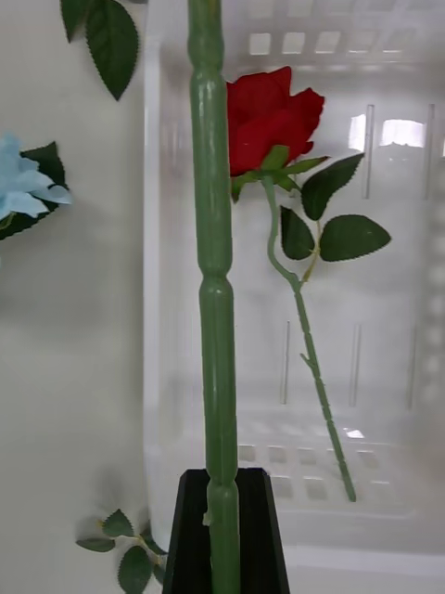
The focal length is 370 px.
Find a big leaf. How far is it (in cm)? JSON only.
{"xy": [347, 236], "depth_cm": 24.9}
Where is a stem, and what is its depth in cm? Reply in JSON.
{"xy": [312, 362], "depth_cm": 31.3}
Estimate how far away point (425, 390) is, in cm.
30.4
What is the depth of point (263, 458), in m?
0.302
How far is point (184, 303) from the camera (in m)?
0.320
